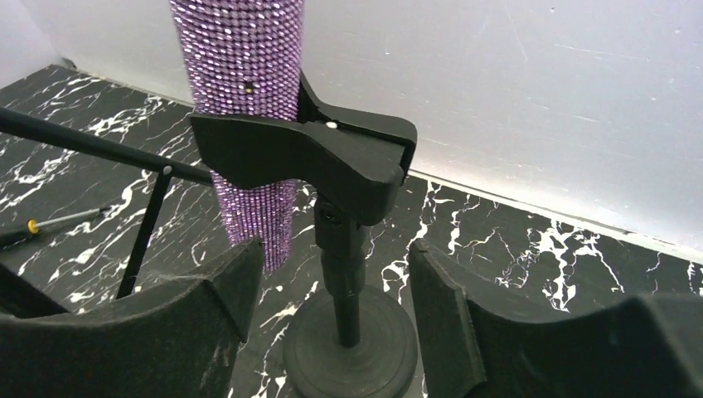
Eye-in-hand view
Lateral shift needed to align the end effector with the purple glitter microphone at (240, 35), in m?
Roughly 0.025 meters to the left for the purple glitter microphone at (240, 35).
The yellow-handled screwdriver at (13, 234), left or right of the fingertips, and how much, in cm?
It's 34.6 centimeters to the left.
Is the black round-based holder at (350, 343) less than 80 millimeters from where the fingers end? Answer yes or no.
no
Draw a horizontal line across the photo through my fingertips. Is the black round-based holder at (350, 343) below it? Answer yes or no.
Yes.
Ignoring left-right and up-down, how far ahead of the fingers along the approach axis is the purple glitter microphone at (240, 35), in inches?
About 1.0 inches.
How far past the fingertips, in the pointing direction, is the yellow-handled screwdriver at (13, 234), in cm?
13.7 centimeters from the fingertips.
